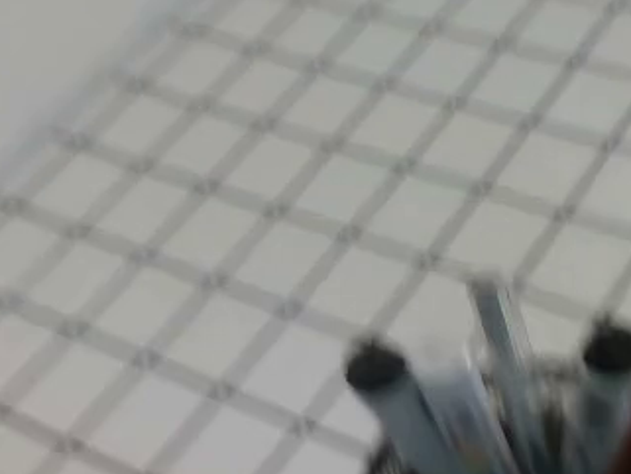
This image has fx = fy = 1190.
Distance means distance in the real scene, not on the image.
Length of the straight line joining the spot at pixel (262, 423) and the spot at pixel (101, 305)? 0.120 meters.
Please tell me the depth of the spot at pixel (232, 148) as seen from the camera. 0.645 meters.
Find the real distance, not the image one, between the spot at pixel (232, 148) and the spot at pixel (539, 26). 0.182 meters.
Guess how far the spot at pixel (262, 423) is from the lens. 0.512 meters.
Pick the nearer of the spot at pixel (341, 4) and the spot at pixel (101, 305). The spot at pixel (101, 305).
Along the viewing direction, how far away is the spot at pixel (626, 185)? 0.555 meters.
Judge whether the spot at pixel (578, 270) lies more than 0.8 meters away from the camera. Answer yes or no. No.
What's the range from the camera to the spot at pixel (539, 26)? 0.655 meters.
